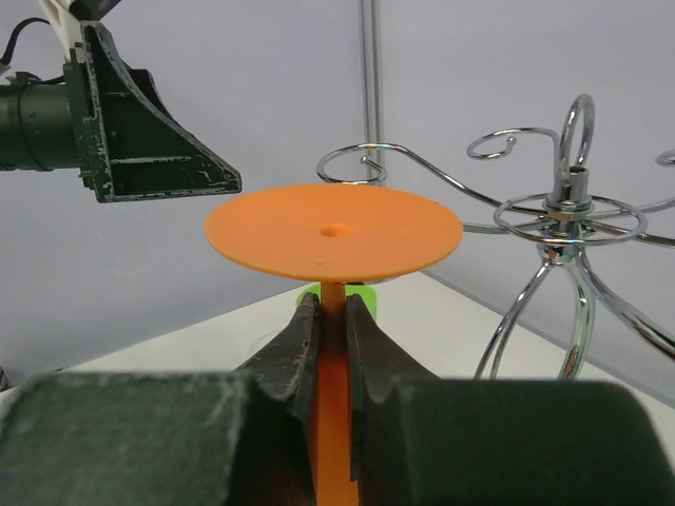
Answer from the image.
How far back is the point at (532,366) relative to the point at (372,275), as seen by the camera (cm)? Digits only. -> 44.7
How far back is the point at (614,105) relative to the point at (188,154), as seen by the camera (cm)? Digits only. -> 20.2
How far back is the point at (452,125) relative to the point at (656,354), as seen by the camera (cm)? Digits only. -> 17.3
In this picture, how far from the camera is the point at (614,62) (cm)? Digits only. -> 45.1
dist the point at (452,125) to the point at (532,366) (cm)? Digits only. -> 39.0
What distance separates the point at (372,275) from the point at (656,354) (cm)? Digits only. -> 56.9
